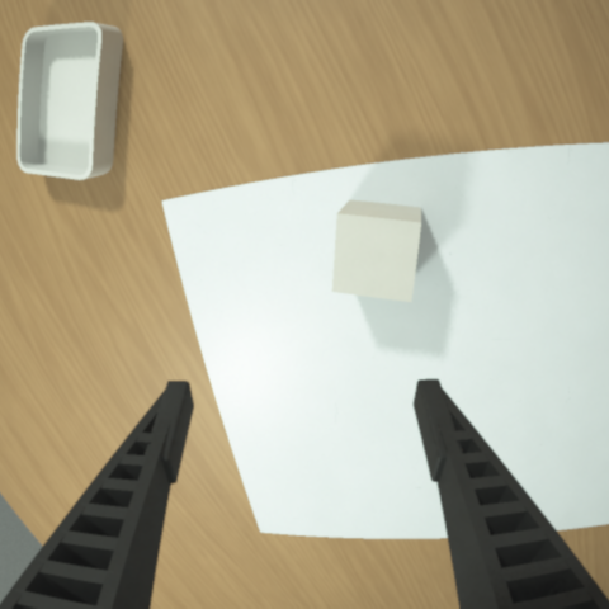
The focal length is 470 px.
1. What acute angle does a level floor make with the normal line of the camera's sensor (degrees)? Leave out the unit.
64
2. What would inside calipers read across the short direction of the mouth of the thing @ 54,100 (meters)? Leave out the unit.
0.08
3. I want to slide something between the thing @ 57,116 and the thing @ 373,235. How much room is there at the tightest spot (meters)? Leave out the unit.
0.19
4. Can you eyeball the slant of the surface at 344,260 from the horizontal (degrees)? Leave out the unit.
0
